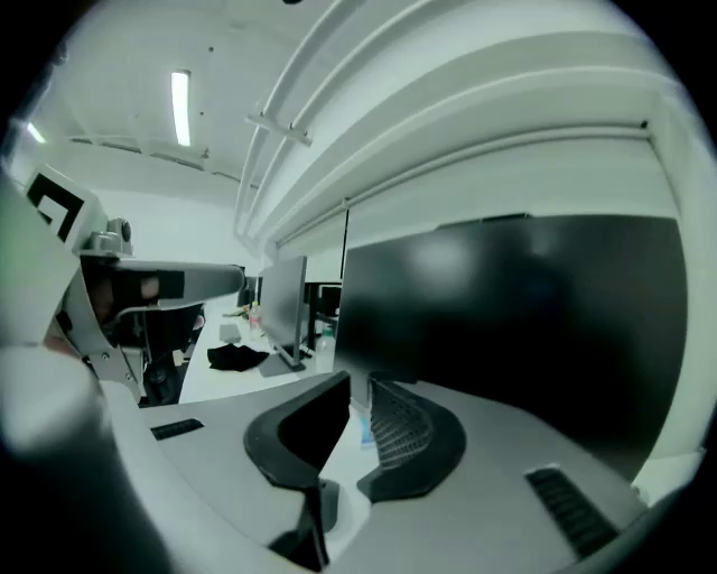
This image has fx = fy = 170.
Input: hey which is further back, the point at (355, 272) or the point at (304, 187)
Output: The point at (304, 187) lies farther out.
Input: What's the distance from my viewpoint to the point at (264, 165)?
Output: Looks like 7.7ft.
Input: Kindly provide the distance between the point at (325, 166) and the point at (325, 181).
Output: They're about 0.4ft apart.
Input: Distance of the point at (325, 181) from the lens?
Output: The point at (325, 181) sits about 3.5ft away.
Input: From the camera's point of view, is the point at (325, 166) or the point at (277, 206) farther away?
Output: The point at (277, 206), I'd say.
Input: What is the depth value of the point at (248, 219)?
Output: Its depth is about 6.6ft.
